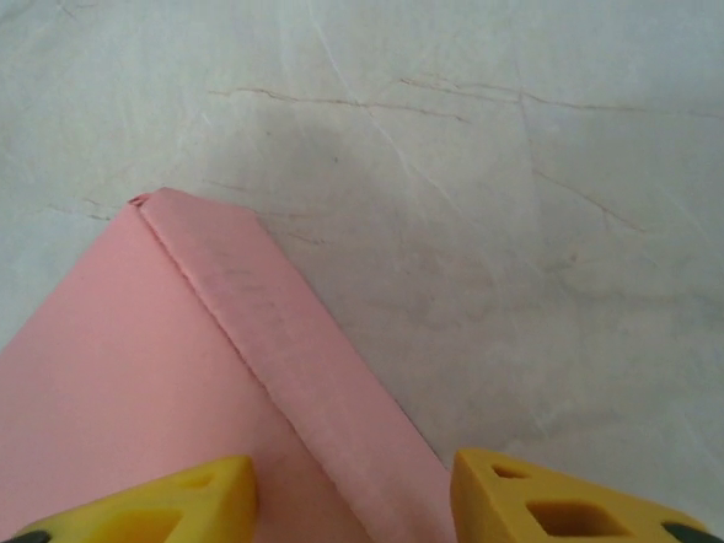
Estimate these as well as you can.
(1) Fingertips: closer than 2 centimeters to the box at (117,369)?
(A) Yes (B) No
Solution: B
